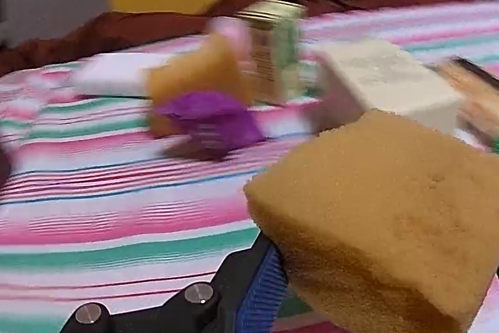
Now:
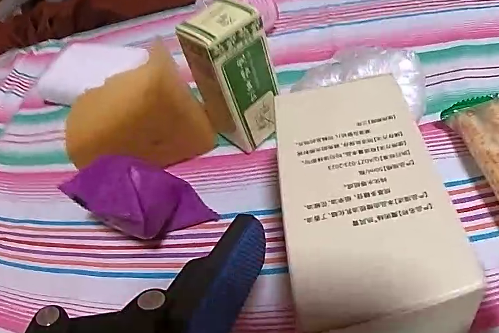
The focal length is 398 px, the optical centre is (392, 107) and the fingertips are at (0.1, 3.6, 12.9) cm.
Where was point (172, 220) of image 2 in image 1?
[239, 137]
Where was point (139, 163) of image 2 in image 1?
[222, 95]
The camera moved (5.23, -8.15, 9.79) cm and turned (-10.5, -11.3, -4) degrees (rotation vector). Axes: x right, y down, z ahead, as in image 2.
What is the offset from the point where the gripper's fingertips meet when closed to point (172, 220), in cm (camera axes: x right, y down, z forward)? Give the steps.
Same point in image 1: (239, 137)
Lens distortion: too large to triangulate
Depth ≈ 15.5 cm
Right of the camera ≈ -9.9 cm
Down from the camera ≈ 5.1 cm
From the fingertips = (right, down, depth) - fingertips = (-9.9, 5.1, 15.5) - (0.1, 3.6, 12.9) = (-10.0, 1.5, 2.6) cm
Between the fingers? no
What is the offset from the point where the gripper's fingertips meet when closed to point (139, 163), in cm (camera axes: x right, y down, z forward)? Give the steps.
Same point in image 1: (222, 95)
Lens distortion: too large to triangulate
Depth ≈ 14.5 cm
Right of the camera ≈ -10.9 cm
Down from the camera ≈ 2.4 cm
From the fingertips = (right, down, depth) - fingertips = (-10.9, 2.4, 14.5) - (0.1, 3.6, 12.9) = (-11.0, -1.2, 1.6) cm
Between the fingers? no
